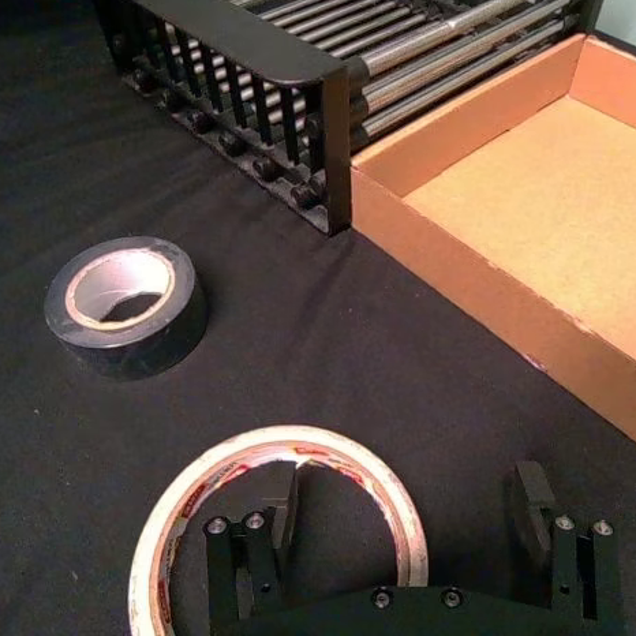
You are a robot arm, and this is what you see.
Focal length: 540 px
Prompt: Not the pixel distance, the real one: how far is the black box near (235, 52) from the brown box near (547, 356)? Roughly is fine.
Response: 17 cm

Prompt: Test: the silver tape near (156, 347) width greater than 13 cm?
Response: Nope.

